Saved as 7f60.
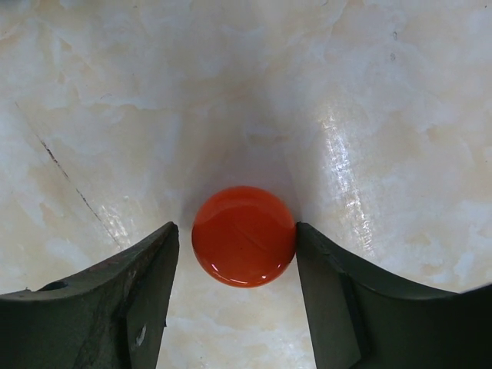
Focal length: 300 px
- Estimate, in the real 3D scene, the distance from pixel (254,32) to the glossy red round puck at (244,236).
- about 8.8 cm
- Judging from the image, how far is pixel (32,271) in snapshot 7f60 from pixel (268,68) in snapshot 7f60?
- about 16.9 cm
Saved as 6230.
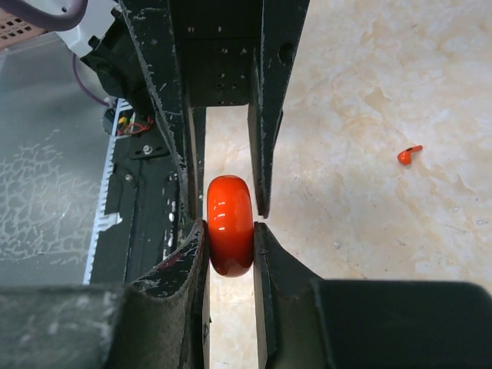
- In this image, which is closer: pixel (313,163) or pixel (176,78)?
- pixel (176,78)
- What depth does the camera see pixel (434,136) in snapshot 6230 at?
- about 35.4 cm
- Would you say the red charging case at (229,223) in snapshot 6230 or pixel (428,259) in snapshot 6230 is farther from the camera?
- pixel (428,259) in snapshot 6230
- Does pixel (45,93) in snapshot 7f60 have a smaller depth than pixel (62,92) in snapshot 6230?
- yes
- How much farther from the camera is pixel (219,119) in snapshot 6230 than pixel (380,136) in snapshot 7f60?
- 31.8 cm
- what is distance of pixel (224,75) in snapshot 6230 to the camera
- about 17.2 cm
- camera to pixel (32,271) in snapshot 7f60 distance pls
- about 16.9 cm
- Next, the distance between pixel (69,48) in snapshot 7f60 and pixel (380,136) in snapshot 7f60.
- about 14.7 cm
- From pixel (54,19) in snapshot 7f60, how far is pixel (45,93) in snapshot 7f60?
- about 3.3 cm
